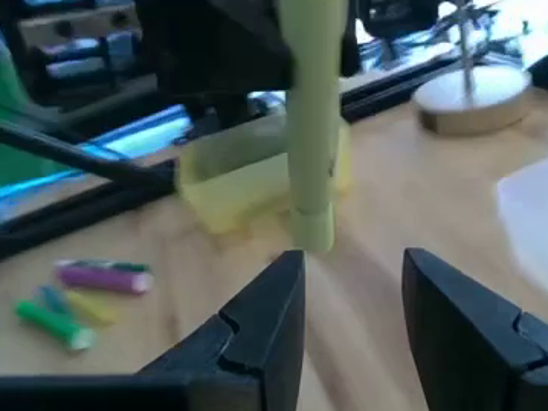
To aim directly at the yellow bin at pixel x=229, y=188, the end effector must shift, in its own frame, down.
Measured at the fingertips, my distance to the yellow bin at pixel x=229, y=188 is 41 centimetres.
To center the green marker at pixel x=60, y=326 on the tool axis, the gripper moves 24 centimetres to the left and 22 centimetres down.
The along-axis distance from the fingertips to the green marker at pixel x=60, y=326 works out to 27 centimetres.
